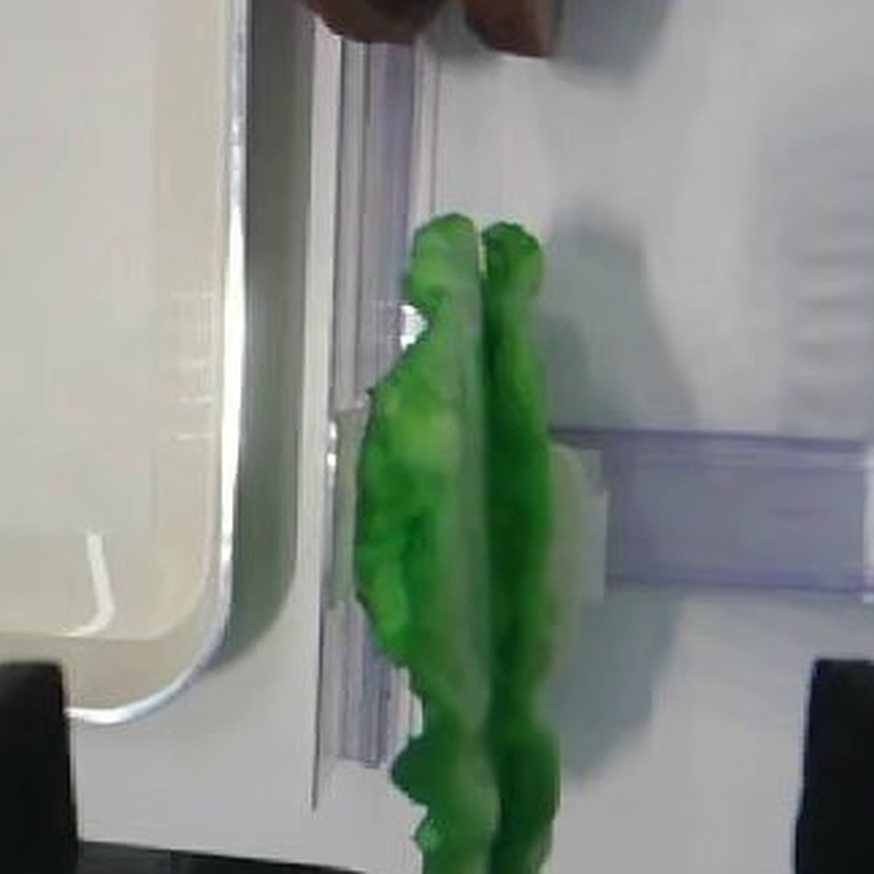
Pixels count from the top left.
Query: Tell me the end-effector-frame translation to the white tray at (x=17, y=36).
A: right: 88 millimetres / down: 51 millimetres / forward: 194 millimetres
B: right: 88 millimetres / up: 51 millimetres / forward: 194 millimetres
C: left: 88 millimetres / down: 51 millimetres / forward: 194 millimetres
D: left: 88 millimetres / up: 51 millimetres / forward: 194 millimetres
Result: D
